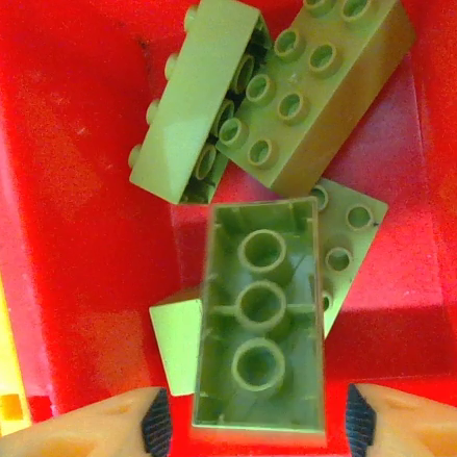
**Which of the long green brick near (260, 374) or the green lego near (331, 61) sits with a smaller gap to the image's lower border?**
The long green brick

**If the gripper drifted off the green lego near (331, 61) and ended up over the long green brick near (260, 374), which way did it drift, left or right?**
Left

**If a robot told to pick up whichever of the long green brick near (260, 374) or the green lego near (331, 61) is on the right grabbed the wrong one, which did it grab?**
The long green brick

